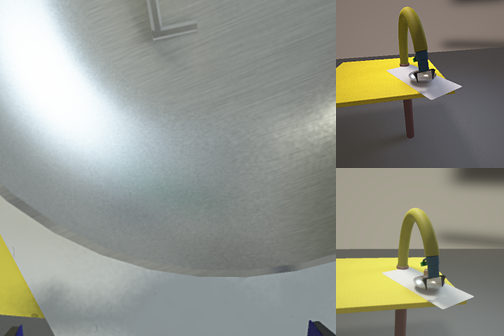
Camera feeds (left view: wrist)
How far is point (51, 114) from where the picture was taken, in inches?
About 4.6 inches from the camera.
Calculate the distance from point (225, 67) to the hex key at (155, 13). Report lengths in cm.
Straight line: 3.0 centimetres.
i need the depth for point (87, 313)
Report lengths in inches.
About 7.1 inches.
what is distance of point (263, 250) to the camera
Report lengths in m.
The camera is 0.129 metres from point (263, 250).
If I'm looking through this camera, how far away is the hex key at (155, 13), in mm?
That's 117 millimetres.
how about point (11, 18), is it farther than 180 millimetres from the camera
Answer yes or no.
no
